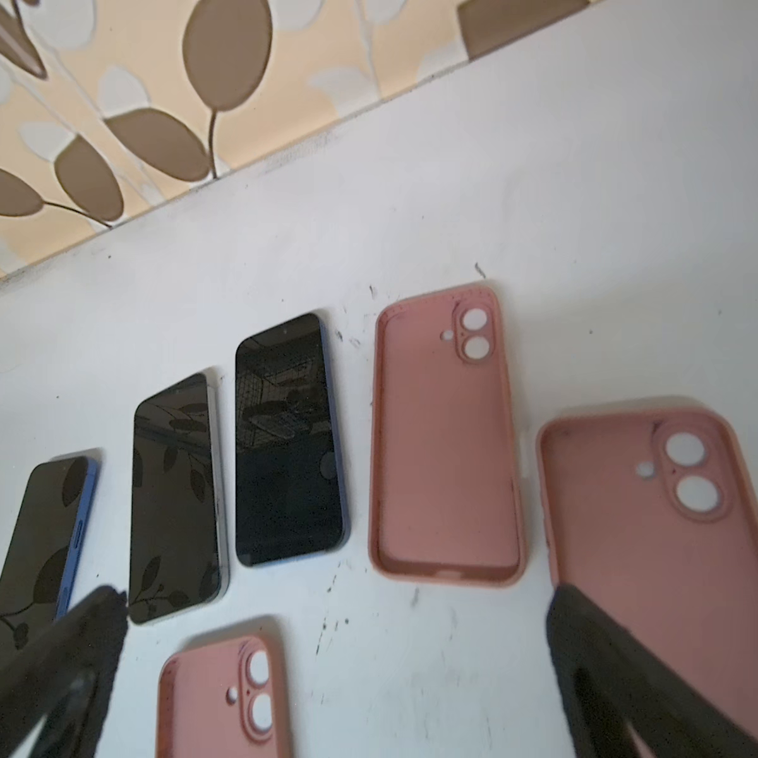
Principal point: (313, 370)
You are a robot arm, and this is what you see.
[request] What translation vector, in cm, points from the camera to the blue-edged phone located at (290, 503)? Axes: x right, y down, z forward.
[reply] (-2.5, 7.3, 24.6)
